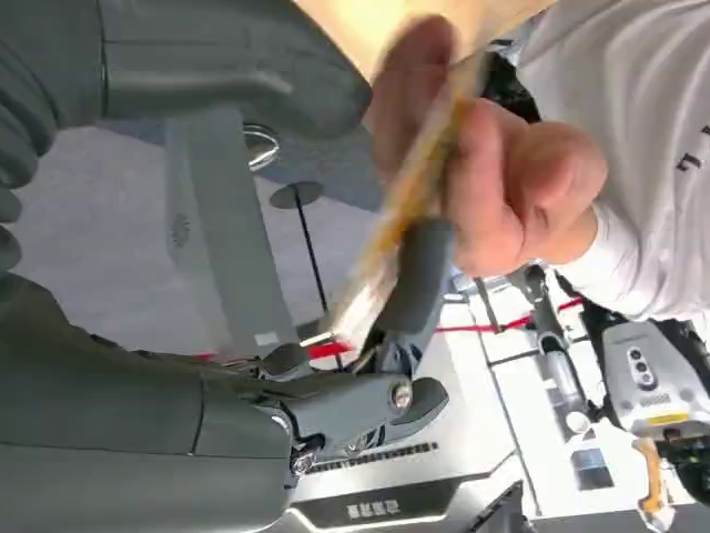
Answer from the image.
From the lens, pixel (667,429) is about 1.50 m away.
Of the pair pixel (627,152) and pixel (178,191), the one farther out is pixel (178,191).
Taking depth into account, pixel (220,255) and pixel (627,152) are 0.92 m apart.
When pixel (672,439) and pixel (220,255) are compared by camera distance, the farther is pixel (672,439).
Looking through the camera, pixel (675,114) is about 0.60 m away.
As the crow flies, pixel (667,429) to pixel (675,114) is 1.27 m.
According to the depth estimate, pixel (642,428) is 1.54 m from the camera.
